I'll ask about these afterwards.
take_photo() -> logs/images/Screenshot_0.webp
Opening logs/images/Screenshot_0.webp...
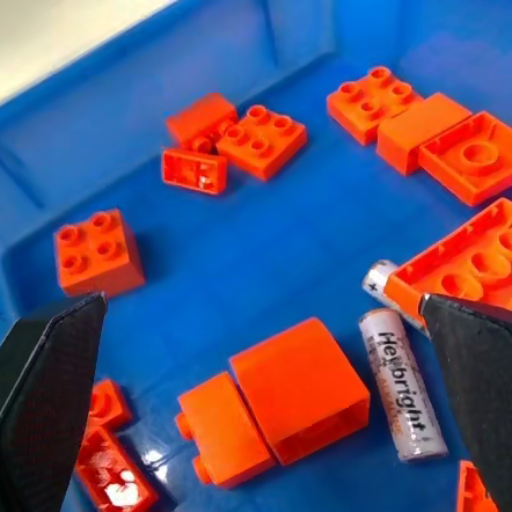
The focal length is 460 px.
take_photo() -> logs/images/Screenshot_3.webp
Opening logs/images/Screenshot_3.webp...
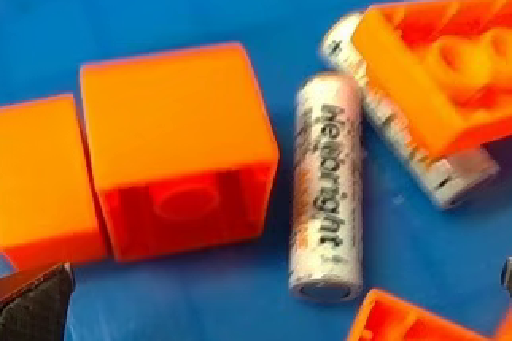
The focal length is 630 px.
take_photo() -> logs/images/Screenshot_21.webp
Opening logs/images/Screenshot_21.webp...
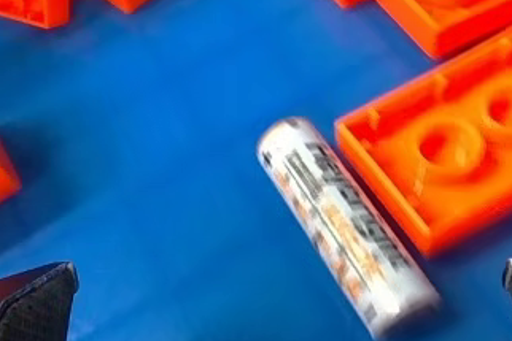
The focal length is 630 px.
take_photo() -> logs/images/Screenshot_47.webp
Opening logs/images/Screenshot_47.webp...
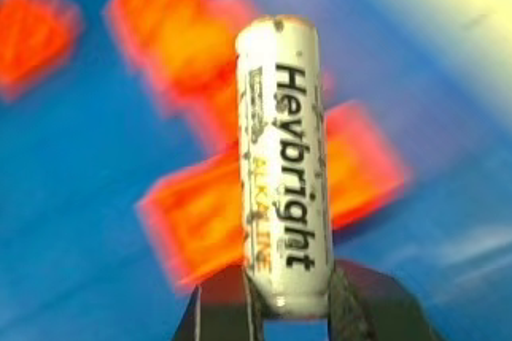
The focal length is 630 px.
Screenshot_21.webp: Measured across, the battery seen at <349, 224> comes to 1.4 cm.
